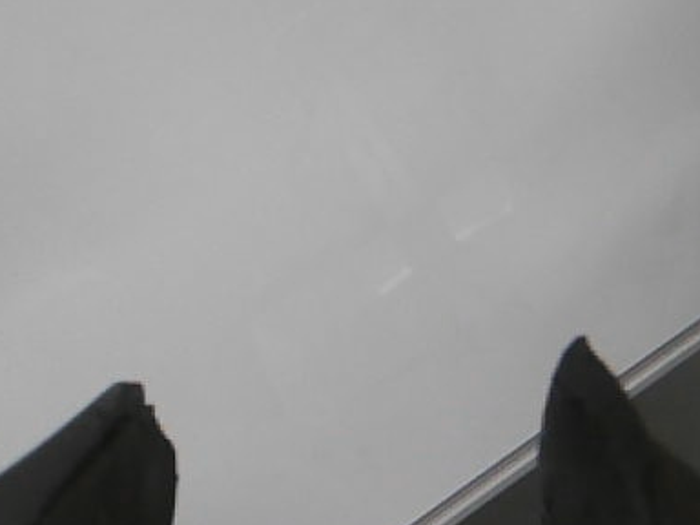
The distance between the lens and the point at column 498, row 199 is 40 cm.
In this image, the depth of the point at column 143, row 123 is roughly 32 cm.
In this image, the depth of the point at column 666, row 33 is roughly 40 cm.
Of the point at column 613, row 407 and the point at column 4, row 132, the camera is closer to the point at column 613, row 407.
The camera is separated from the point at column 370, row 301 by 39 cm.
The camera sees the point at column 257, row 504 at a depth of 41 cm.
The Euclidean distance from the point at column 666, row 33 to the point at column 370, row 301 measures 18 cm.
